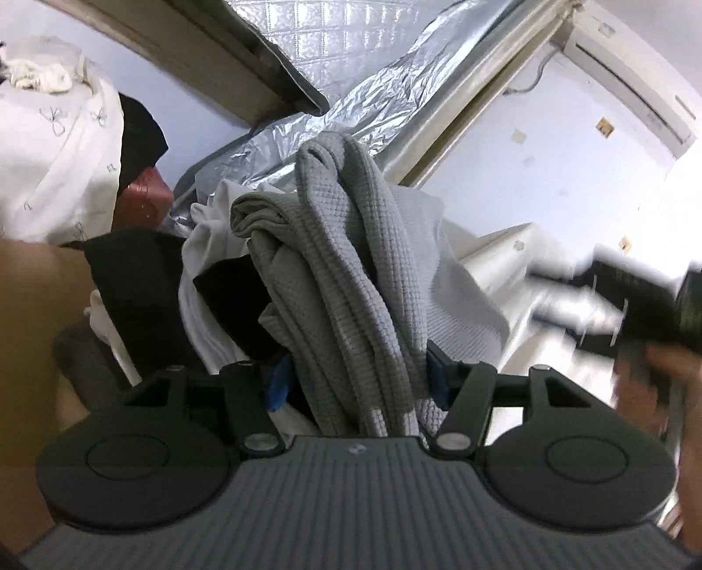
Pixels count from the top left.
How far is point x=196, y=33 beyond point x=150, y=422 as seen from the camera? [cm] That's about 34.8 centimeters.
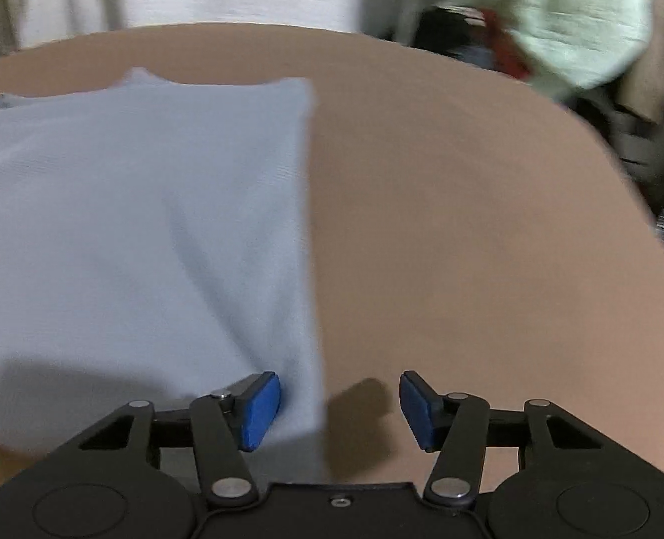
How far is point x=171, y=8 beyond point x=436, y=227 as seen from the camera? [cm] That's about 29.6 centimeters.
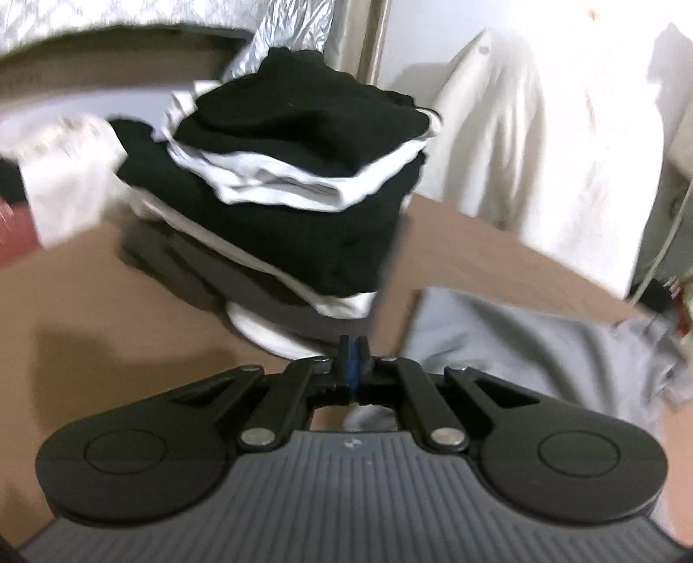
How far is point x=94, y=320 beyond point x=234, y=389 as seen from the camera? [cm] That's about 15.0 centimeters.
